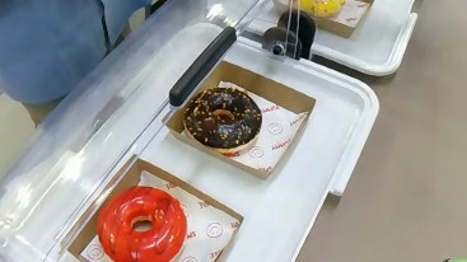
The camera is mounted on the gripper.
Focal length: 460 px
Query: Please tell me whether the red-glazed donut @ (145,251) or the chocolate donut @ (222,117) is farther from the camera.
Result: The chocolate donut.
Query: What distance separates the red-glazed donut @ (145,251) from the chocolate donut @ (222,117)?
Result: 18.9 centimetres.
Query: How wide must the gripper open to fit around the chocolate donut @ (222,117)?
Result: 9.0 centimetres.
